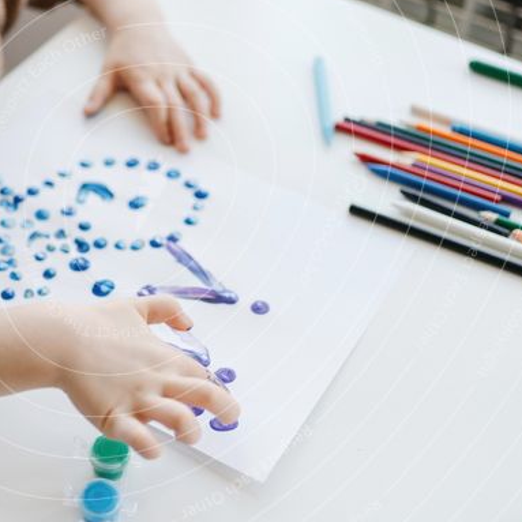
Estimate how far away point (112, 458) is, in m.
0.498
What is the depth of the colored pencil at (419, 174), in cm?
64.8
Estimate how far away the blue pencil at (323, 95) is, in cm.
72.0
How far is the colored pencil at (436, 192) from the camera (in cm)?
64.9
